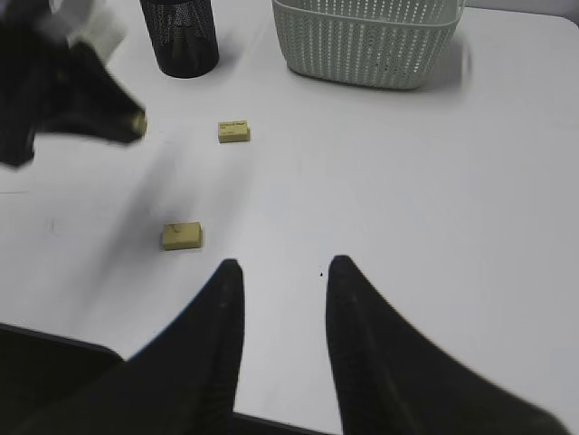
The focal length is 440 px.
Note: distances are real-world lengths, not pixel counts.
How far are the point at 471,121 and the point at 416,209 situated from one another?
13.8 cm

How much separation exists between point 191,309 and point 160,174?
0.365 m

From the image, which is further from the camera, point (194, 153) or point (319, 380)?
point (194, 153)

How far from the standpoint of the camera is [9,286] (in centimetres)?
36.6

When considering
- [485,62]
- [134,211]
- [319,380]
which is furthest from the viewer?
[485,62]

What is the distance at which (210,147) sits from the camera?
457mm

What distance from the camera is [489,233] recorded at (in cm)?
38.9

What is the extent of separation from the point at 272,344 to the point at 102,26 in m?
0.483

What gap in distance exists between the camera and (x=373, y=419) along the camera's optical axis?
7.3 centimetres

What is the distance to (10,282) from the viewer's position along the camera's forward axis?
14.50 inches

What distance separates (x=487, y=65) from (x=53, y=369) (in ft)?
1.765

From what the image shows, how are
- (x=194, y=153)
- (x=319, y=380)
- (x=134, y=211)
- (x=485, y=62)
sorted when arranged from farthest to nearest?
1. (x=485, y=62)
2. (x=194, y=153)
3. (x=134, y=211)
4. (x=319, y=380)

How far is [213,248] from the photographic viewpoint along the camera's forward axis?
0.384 meters

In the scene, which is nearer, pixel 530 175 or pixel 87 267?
pixel 87 267

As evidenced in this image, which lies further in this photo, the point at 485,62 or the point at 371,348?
the point at 485,62

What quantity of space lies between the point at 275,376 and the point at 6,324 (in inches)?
8.37

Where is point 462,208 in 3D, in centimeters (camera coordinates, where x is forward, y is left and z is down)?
(40.6, -15.6, 0.8)

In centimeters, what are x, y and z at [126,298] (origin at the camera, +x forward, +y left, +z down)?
(35.8, 13.2, 7.8)

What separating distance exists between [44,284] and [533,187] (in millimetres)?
439

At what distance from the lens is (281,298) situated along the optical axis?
35.6 cm

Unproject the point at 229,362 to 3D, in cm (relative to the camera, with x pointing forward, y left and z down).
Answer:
(9.4, 1.3, 3.4)

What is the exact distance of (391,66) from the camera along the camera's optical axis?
18.84 inches

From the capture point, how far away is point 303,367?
32.4 centimetres
